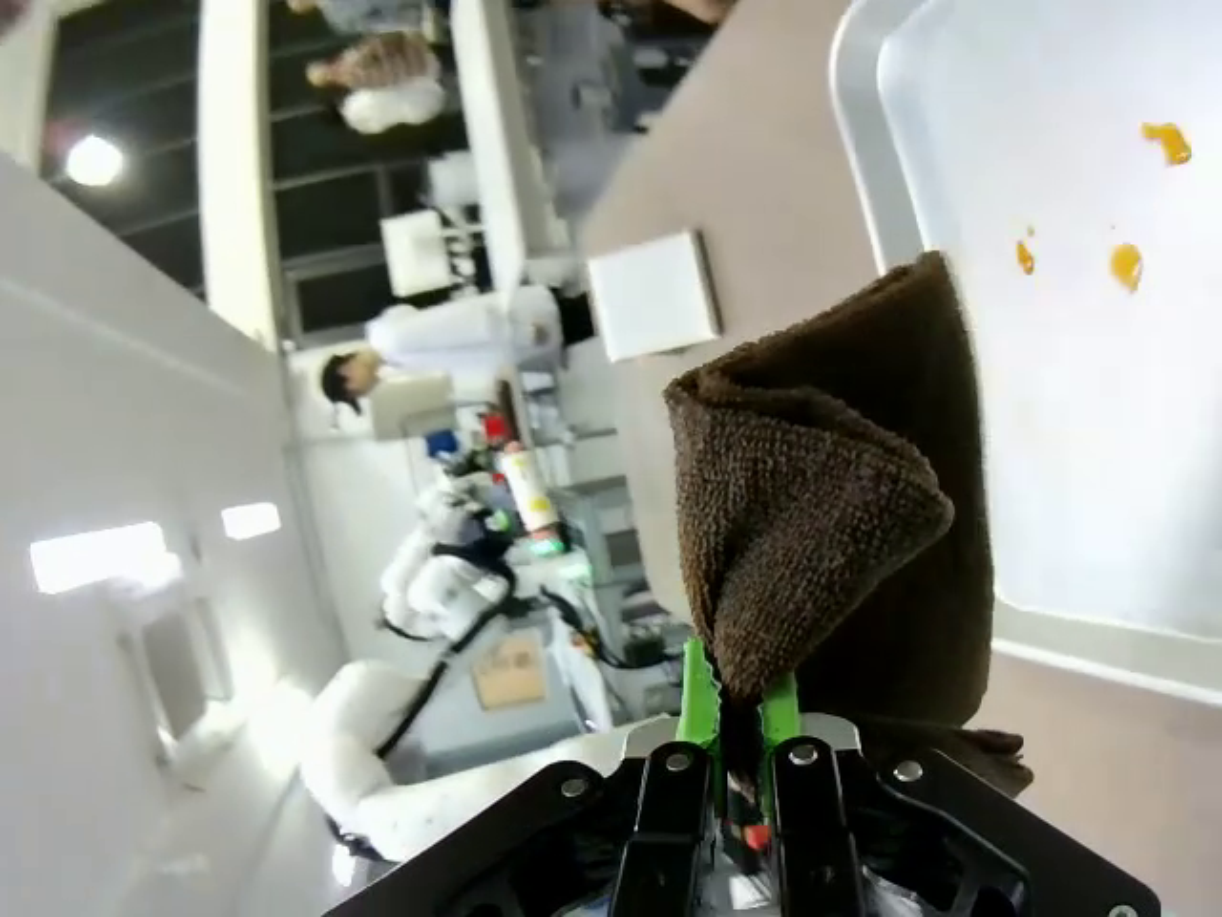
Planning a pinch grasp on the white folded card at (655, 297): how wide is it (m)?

0.119 m.

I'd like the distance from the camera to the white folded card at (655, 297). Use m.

0.635 m.

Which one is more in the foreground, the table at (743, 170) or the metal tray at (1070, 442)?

The metal tray.

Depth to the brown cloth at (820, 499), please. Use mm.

114 mm.

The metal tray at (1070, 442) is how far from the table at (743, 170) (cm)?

35.4 cm.

